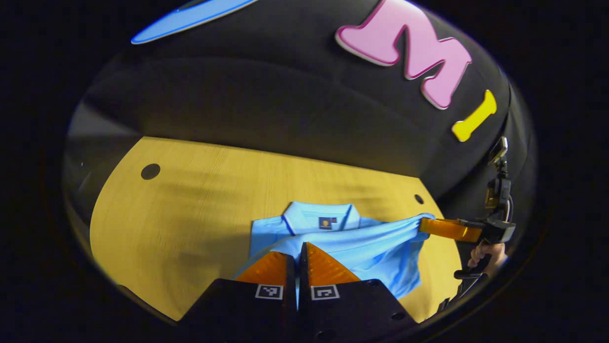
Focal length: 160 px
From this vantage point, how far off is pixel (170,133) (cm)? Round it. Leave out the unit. 28
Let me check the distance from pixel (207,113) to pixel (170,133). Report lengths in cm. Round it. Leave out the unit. 15
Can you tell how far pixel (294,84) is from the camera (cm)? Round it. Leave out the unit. 22
